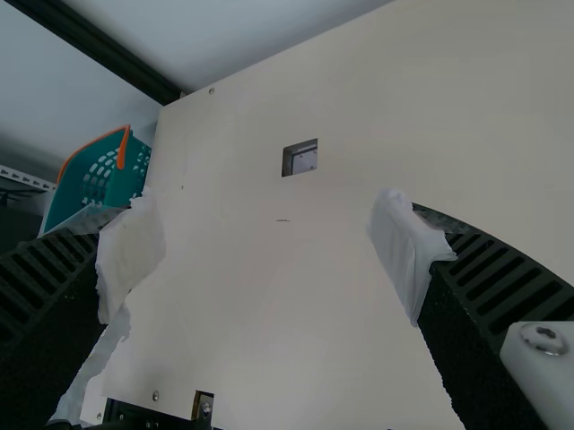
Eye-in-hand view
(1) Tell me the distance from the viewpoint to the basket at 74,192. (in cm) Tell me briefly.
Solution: The basket at 74,192 lies at roughly 85.7 cm from the camera.
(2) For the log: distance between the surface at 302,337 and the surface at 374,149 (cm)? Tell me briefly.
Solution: distance from the surface at 302,337 to the surface at 374,149 is roughly 26.1 cm
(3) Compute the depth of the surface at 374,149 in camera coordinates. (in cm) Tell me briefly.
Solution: The estimated depth of the surface at 374,149 from the camera is 46.5 cm.
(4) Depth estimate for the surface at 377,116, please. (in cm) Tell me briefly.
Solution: Seen from the camera, the surface at 377,116 lies at a depth of 47.6 cm.
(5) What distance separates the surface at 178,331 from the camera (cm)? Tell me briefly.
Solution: The surface at 178,331 sits 57.0 cm from the camera.
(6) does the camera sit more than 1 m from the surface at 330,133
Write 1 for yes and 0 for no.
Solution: 0
